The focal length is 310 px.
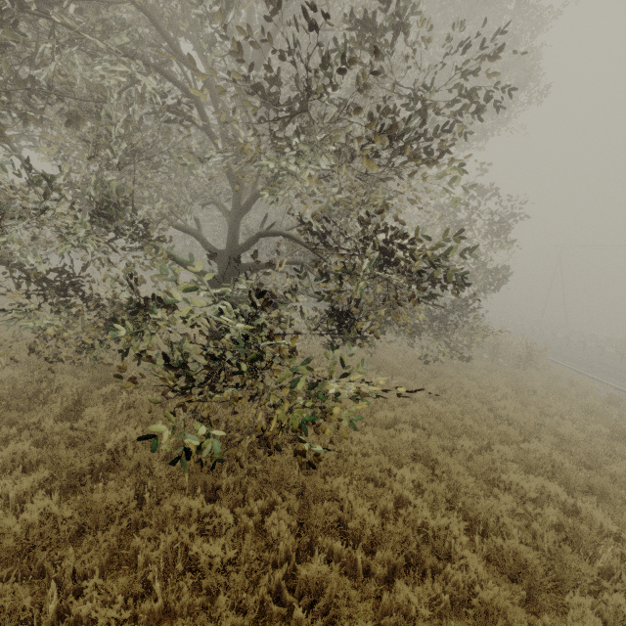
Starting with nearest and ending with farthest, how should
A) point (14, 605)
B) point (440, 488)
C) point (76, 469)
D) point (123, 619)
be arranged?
1. point (14, 605)
2. point (123, 619)
3. point (76, 469)
4. point (440, 488)

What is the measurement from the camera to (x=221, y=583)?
12.9 ft

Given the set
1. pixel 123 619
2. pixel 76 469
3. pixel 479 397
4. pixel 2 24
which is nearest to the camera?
pixel 123 619

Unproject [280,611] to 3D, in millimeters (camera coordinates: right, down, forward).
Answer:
(-394, 3589, 3760)

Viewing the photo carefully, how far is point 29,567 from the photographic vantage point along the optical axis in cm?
399

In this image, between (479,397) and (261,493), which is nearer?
(261,493)

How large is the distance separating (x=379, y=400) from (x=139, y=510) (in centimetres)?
695

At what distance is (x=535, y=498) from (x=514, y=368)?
504 inches

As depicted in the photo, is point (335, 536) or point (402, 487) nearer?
point (335, 536)

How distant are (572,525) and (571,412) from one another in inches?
330

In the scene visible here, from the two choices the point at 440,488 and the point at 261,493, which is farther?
the point at 440,488

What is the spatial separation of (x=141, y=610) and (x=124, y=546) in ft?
4.06

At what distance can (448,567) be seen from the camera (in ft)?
14.6

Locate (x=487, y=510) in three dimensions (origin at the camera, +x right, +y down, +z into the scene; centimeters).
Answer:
(307, 346, 550)

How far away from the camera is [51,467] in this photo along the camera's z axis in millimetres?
5078

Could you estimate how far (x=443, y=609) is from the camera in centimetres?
414

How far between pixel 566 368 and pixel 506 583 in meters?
20.7

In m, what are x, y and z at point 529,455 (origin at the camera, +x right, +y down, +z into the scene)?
(5.14, 3.38, 7.43)

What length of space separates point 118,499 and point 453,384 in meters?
12.1

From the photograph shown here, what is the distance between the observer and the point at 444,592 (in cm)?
426

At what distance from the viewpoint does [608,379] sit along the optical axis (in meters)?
18.1

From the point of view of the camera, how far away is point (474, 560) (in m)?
4.44

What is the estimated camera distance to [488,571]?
4.85 metres
